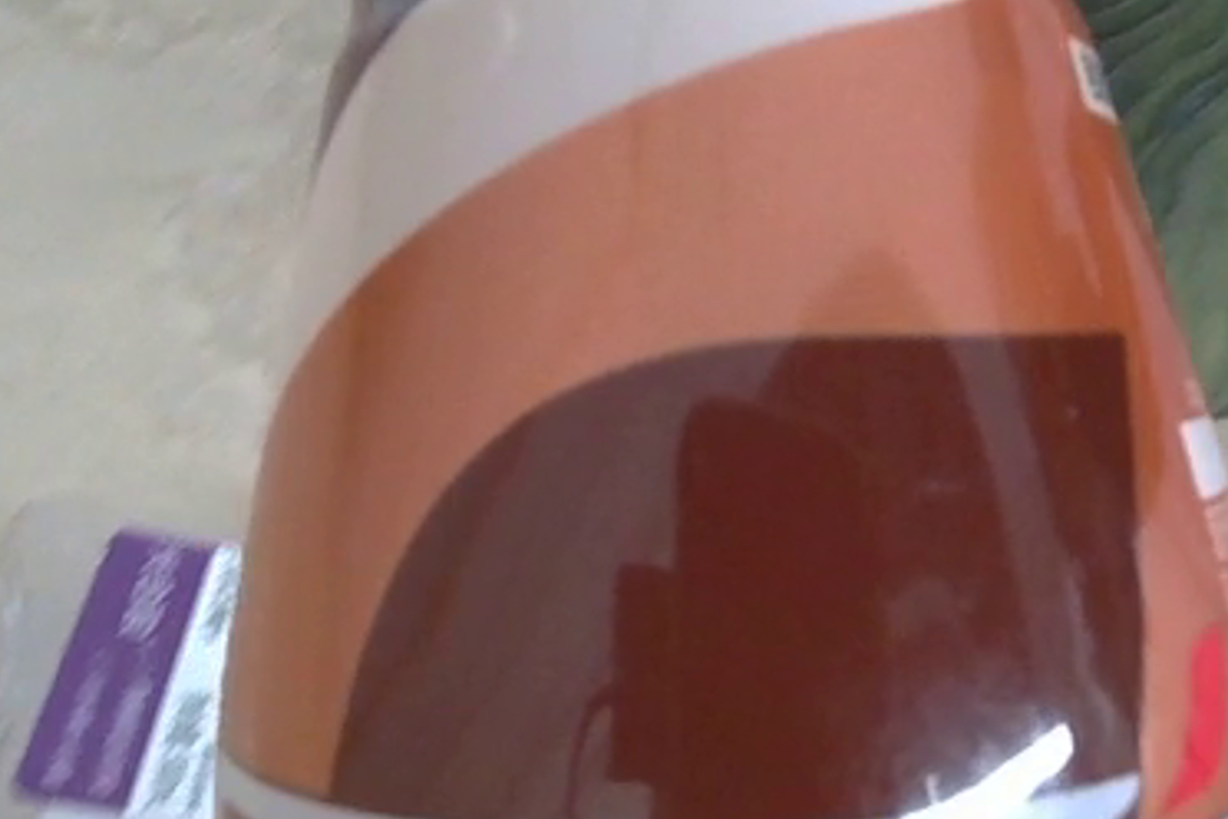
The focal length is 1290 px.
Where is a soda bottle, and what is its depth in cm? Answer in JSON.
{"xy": [754, 771], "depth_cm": 4.3}
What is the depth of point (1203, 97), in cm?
33.5
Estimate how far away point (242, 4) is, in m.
0.385
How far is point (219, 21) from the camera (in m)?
0.378
